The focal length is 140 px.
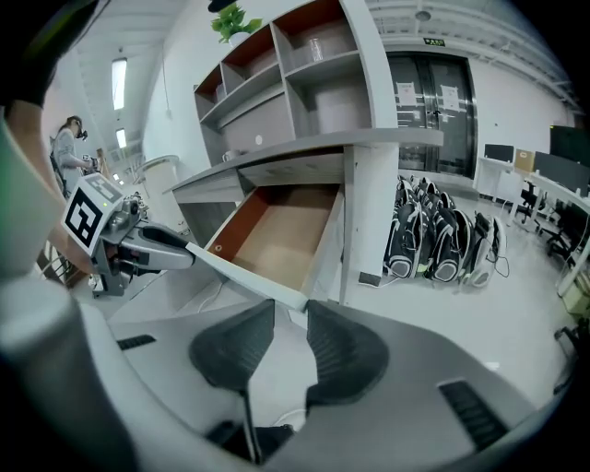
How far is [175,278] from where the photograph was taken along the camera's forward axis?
2.343ft

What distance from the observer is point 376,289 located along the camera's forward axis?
2.233ft

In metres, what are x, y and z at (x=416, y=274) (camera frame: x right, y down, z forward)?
(0.697, 0.235, 0.633)

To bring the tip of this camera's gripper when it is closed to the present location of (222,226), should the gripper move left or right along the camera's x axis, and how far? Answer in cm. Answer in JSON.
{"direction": "left", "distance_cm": 11.9}

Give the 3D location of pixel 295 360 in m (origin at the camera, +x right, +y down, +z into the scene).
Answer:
(0.003, 0.514, 0.444)

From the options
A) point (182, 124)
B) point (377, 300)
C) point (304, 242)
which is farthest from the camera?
point (182, 124)

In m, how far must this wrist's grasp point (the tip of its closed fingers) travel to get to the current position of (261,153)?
0.158

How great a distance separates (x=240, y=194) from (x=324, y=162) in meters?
0.190

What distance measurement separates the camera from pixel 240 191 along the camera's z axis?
27.2 centimetres

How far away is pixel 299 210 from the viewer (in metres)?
0.270

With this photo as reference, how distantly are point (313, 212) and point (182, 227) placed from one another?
1517 millimetres

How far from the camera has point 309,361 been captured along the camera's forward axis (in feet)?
1.432

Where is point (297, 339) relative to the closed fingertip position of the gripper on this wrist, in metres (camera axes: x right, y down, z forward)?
(0.018, 0.407, 0.410)

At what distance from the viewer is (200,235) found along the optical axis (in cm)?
74.8

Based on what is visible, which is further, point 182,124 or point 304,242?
point 182,124

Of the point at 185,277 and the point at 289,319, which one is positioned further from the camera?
the point at 185,277

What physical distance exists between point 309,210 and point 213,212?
756 mm

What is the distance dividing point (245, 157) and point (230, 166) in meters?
0.041

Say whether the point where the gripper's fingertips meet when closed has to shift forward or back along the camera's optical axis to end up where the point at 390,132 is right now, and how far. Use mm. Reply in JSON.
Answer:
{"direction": "back", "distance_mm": 28}

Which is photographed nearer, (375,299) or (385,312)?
(385,312)

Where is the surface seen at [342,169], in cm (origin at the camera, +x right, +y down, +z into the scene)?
(6.1, -8.2, 16.4)

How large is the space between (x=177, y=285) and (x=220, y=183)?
0.869m

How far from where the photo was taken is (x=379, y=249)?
0.606 m

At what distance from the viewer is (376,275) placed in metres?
0.682

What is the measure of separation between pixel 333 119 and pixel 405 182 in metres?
1.052

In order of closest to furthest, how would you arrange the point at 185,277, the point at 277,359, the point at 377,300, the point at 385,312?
the point at 277,359, the point at 385,312, the point at 377,300, the point at 185,277

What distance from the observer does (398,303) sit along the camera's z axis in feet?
1.907
